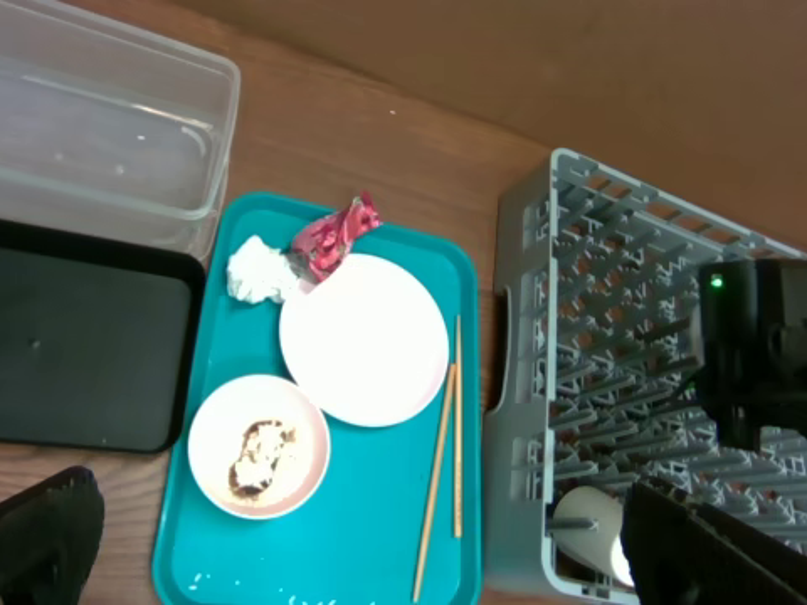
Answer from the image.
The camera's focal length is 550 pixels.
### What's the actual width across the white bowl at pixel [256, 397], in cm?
12.2cm

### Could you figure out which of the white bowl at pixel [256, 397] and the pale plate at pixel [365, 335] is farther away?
the pale plate

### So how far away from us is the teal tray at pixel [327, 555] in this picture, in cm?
49.3cm

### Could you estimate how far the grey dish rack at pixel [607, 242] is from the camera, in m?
0.750m

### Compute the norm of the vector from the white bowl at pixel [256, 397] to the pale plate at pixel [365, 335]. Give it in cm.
14.6cm

